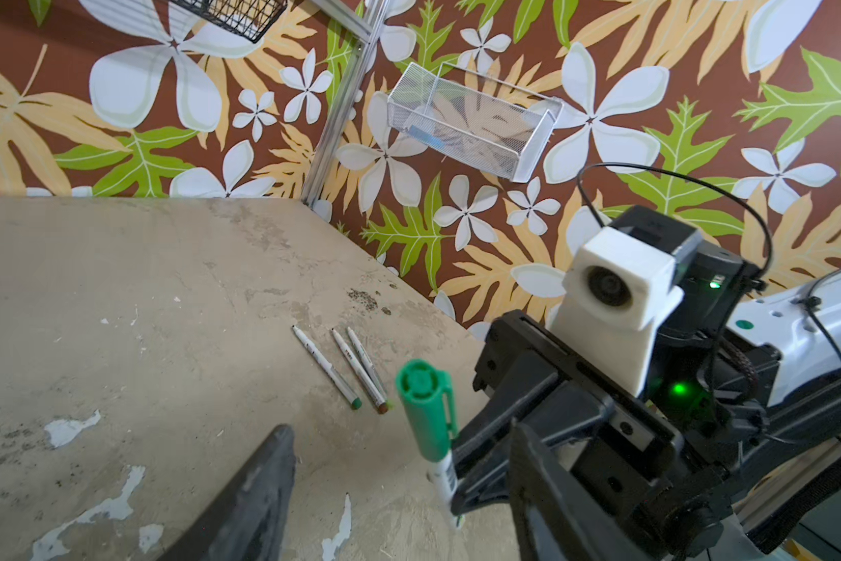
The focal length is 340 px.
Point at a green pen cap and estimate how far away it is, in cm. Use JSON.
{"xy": [422, 383], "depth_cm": 9.1}
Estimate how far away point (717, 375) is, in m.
0.24
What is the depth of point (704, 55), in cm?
51.2
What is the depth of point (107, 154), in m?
0.50
